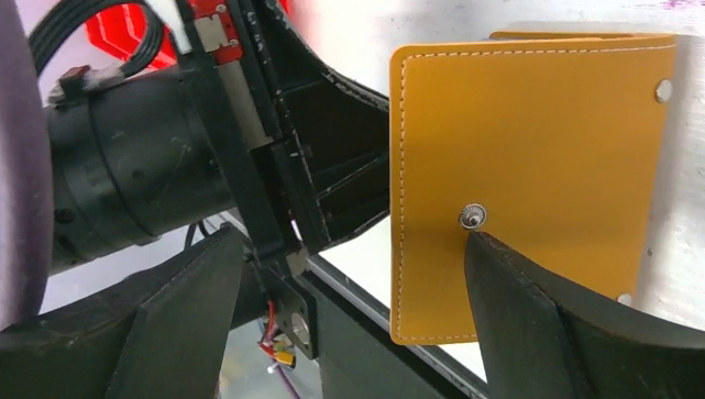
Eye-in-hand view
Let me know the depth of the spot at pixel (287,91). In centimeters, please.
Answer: 15.8 centimeters.
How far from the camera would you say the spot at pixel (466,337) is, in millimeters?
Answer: 168 millimeters.
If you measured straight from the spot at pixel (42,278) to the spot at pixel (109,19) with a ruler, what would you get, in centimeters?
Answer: 42.5 centimeters.
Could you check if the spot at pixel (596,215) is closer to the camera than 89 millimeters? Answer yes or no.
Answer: No.
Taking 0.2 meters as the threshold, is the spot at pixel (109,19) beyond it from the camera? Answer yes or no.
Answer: Yes.
